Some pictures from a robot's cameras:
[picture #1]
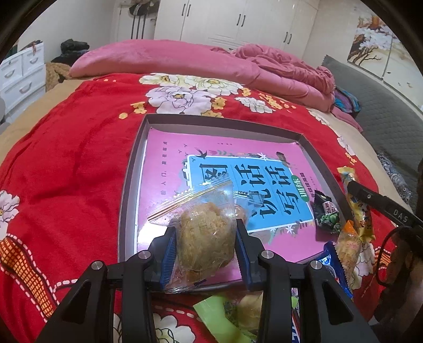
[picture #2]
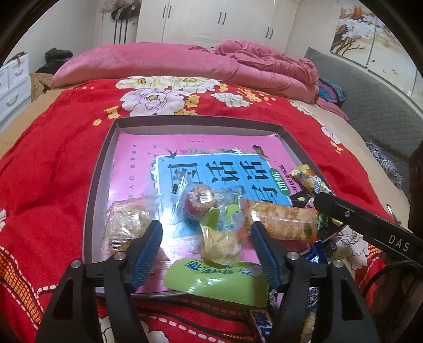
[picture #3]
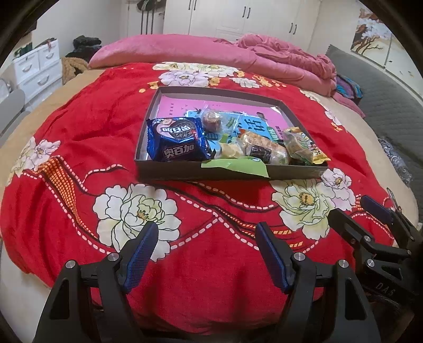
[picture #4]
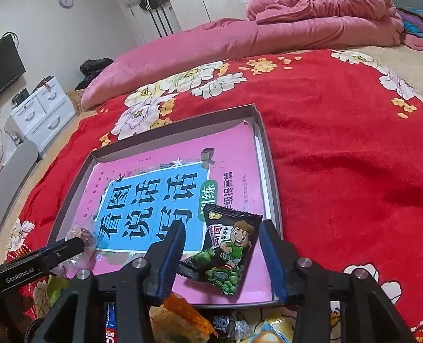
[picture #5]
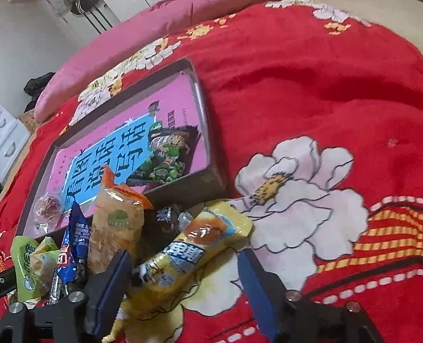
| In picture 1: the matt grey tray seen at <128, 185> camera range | 14.5 cm |
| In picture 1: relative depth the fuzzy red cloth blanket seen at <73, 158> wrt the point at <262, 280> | 10.5 cm |
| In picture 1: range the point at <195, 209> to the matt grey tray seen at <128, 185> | 8.2 cm |
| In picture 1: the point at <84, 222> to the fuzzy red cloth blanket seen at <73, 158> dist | 10.1 cm |
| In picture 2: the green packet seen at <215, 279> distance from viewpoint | 9.9 cm |
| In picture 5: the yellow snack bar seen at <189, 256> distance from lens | 11.4 cm |
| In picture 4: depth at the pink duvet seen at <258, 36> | 47.5 cm |
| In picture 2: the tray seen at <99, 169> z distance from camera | 15.0 cm |
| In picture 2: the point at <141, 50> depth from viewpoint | 42.7 cm |
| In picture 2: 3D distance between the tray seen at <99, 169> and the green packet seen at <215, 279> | 15.7 cm |
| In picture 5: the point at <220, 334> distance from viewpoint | 9.3 cm |
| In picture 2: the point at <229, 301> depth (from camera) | 9.0 cm |
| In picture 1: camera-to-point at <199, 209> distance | 10.4 cm |
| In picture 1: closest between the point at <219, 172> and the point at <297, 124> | the point at <219, 172> |
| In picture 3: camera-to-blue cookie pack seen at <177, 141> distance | 16.6 cm |
